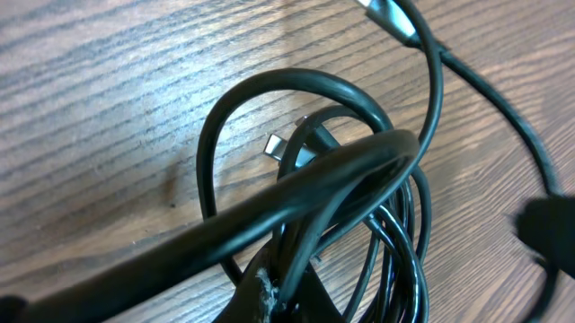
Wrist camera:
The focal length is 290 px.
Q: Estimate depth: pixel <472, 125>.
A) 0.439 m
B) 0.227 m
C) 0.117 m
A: B)
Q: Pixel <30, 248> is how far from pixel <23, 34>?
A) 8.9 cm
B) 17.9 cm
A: A)
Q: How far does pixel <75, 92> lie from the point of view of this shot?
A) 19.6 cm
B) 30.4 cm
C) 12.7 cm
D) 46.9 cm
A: C)
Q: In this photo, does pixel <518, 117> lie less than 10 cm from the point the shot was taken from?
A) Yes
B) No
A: B)
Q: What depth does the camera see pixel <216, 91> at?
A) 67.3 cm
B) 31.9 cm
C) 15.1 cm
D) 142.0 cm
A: C)
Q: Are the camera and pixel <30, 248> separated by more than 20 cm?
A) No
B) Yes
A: A)
